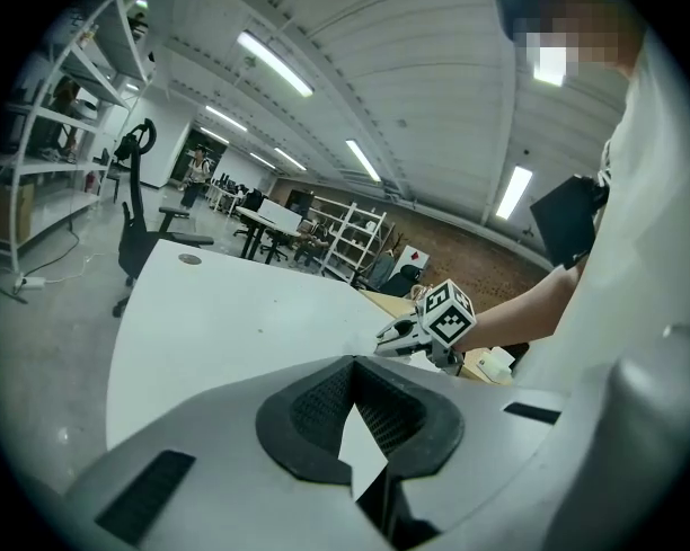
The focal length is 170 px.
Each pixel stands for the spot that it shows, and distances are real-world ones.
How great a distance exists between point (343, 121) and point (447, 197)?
8.514ft

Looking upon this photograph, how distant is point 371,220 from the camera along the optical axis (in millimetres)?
4247

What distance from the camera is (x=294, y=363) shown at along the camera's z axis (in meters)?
0.237

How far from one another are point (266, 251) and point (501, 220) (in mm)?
4884

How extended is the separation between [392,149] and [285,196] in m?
3.765

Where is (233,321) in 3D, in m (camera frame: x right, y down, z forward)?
(-0.182, 0.076, 0.247)

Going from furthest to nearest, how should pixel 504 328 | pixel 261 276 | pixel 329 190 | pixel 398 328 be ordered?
1. pixel 329 190
2. pixel 261 276
3. pixel 398 328
4. pixel 504 328

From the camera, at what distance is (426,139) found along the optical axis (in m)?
1.951

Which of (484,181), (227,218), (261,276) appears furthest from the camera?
(227,218)

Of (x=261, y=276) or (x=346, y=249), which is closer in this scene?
(x=261, y=276)

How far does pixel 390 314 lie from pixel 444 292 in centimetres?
58.2

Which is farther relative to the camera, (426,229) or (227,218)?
(227,218)

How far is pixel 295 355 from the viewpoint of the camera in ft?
0.837

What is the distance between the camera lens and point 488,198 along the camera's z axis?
2.092 m

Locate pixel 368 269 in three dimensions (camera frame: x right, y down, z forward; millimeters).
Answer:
(572, -140, 4180)

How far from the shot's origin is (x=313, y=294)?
54.2 cm

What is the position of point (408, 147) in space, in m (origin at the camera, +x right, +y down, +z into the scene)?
(1.047, -2.145, 2.333)

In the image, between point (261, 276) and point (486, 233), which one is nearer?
point (261, 276)

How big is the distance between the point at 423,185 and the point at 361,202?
6.717 ft

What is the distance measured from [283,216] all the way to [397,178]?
2575 mm

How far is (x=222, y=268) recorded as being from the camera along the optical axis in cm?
37.7

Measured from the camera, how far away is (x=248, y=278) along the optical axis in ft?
1.336

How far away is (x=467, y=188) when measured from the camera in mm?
2465
